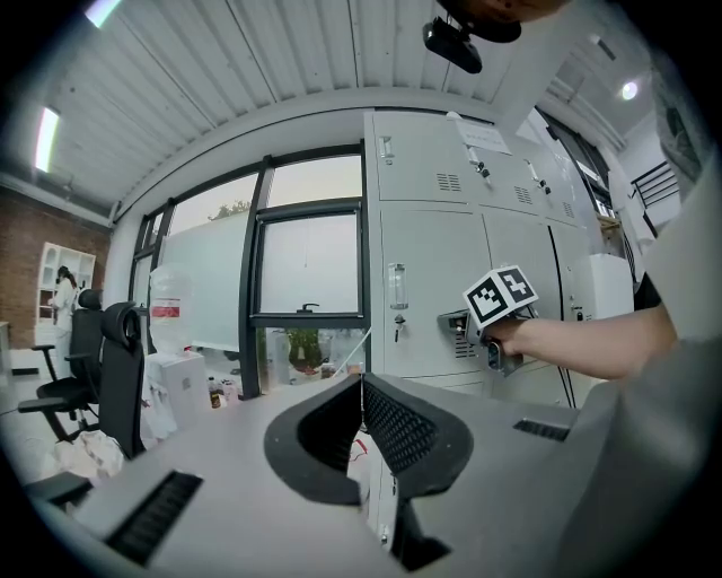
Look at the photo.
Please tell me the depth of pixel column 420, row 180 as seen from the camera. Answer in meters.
~0.425 m
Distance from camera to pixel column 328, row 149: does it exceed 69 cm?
yes
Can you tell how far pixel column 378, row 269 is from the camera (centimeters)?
~40.2 cm
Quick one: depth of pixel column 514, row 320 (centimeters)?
~20.4 cm
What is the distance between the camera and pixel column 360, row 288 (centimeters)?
~109.1 cm
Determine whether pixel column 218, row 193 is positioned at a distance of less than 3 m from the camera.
yes
